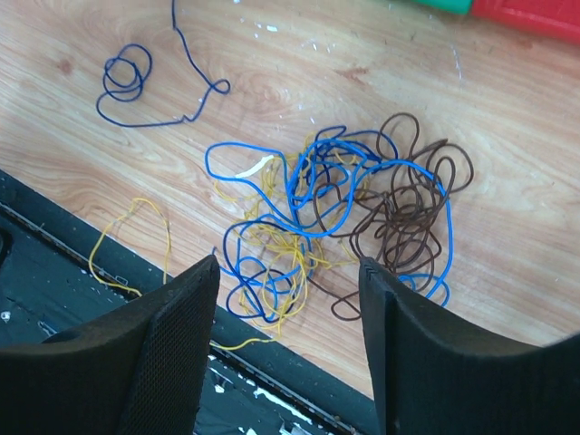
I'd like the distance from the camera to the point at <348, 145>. That's 24.2 centimeters.
